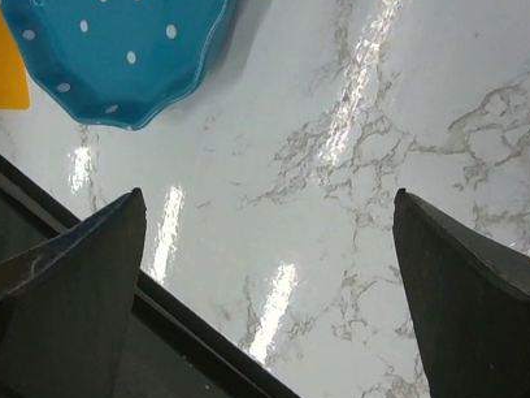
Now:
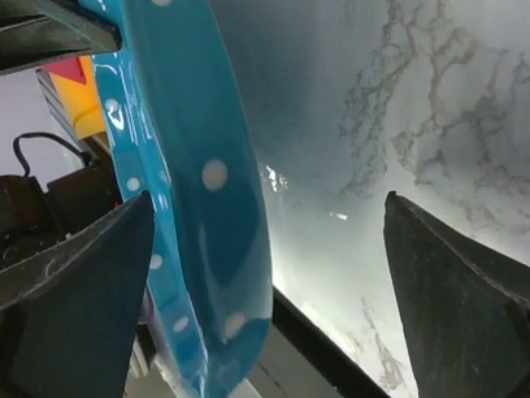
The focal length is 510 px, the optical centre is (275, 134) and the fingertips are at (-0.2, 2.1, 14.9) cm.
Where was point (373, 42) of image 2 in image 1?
[325, 108]
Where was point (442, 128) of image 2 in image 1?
[356, 166]
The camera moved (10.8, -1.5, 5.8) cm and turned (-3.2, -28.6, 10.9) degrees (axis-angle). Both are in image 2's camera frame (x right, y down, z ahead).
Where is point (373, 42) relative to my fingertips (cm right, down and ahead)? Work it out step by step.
Match in image 1: (325, 108)
Lens distortion: small
With the camera's turn undone = (325, 108) rotated by (3.2, 28.6, -10.9) degrees = (610, 32)
Disparity in x = 610 - 373 = 237 px
Pixels from centre = 610 - 275 = 335 px
Depth = (focal length * move right - pixels from centre * move ahead) / disparity = (510 * 10.8 - 335 * 5.8) / 237 = (5508 - 1943) / 237 = 3565 / 237 = 15.0 cm
Right of the camera = (x - centre x) * depth / focal length = (373 - 275) * 15.0 / 510 = 2.9 cm
Down from the camera = (y - centre y) * depth / focal length = (42 - 134) * 15.0 / 510 = -2.7 cm
Offset = (right, down, depth) - fingertips = (2.9, -2.7, 15.0) - (-0.2, 2.1, 14.9) = (3.1, -4.8, 0.1) cm
Between the fingers? no
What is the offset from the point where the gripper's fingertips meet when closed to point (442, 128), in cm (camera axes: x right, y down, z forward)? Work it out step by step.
Match in image 1: (356, 166)
Lens distortion: small
With the camera's turn undone = (356, 166) rotated by (3.2, 28.6, -10.9) degrees = (669, 93)
Disparity in x = 669 - 442 = 227 px
Pixels from centre = 669 - 275 = 394 px
Depth = (focal length * move right - pixels from centre * move ahead) / disparity = (510 * 10.8 - 394 * 5.8) / 227 = (5508 - 2285.2) / 227 = 3222.8 / 227 = 14.2 cm
Right of the camera = (x - centre x) * depth / focal length = (442 - 275) * 14.2 / 510 = 4.6 cm
Down from the camera = (y - centre y) * depth / focal length = (128 - 134) * 14.2 / 510 = -0.2 cm
Offset = (right, down, depth) - fingertips = (4.6, -0.2, 14.2) - (-0.2, 2.1, 14.9) = (4.8, -2.3, -0.7) cm
Between the fingers? no
